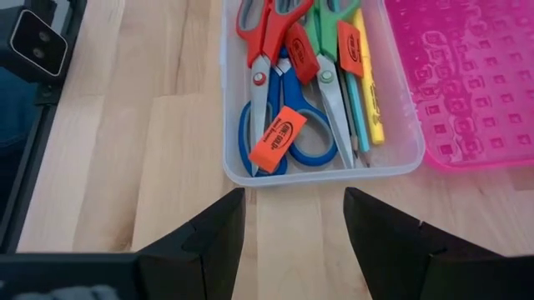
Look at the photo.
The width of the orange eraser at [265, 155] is 0.8 in.
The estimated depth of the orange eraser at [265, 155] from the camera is 7.4 in.
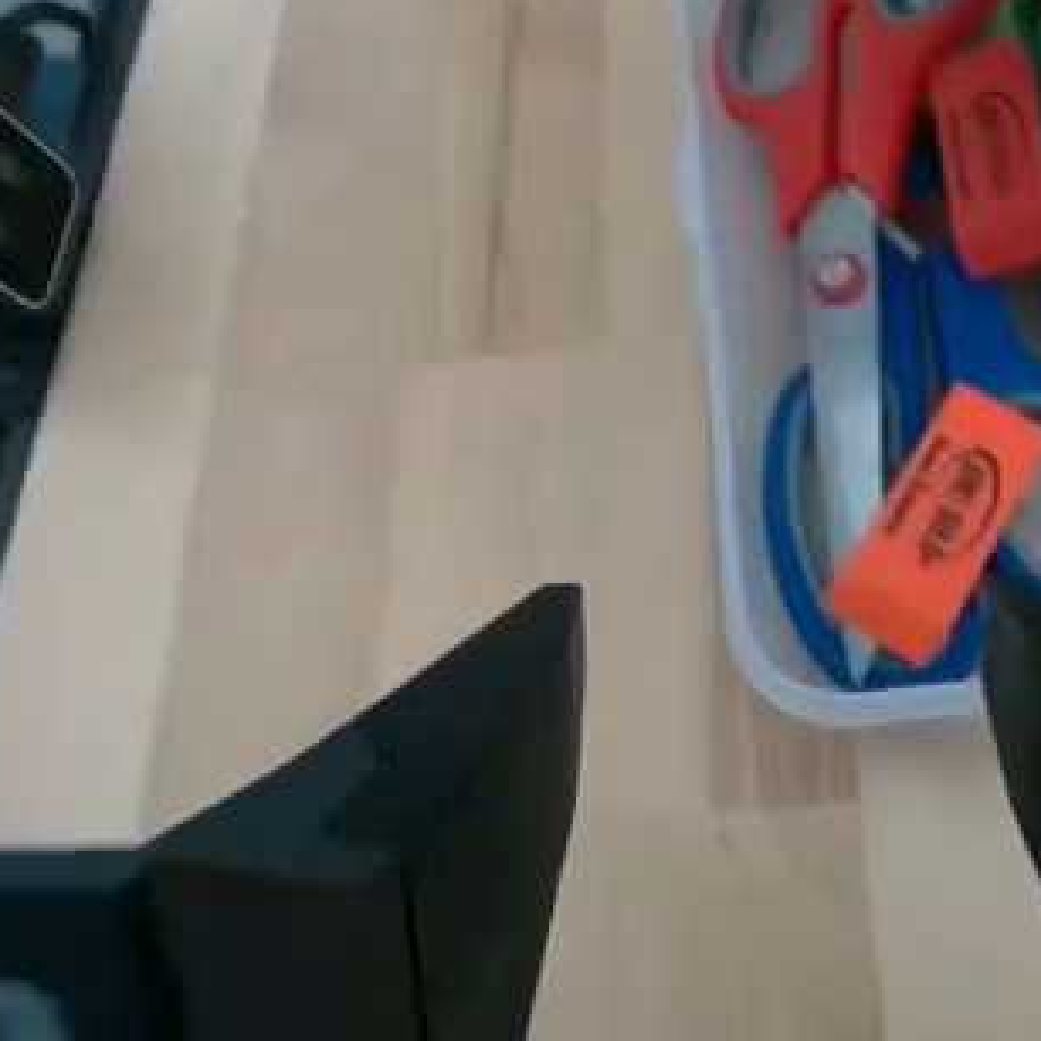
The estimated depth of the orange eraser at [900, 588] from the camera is 7.2 in.
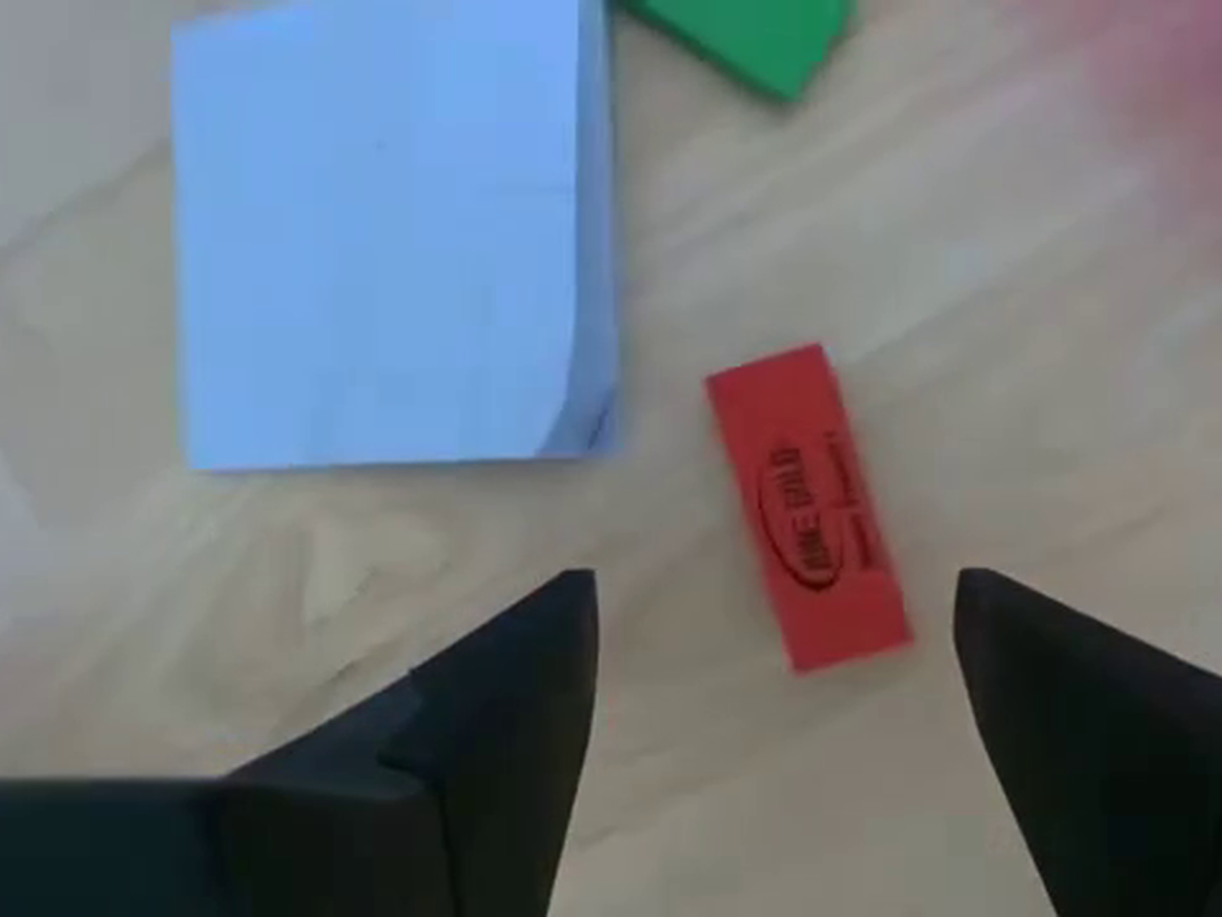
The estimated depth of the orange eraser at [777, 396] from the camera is 5.2 in.
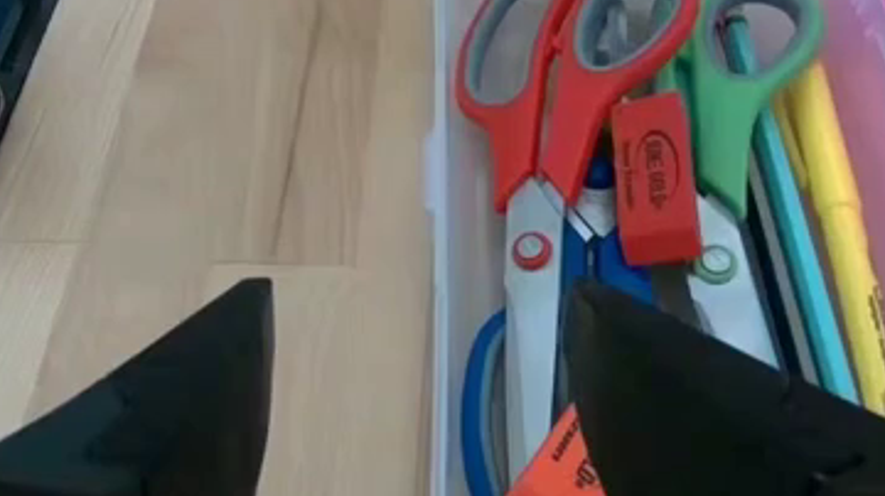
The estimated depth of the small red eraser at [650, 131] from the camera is 9.0 in.
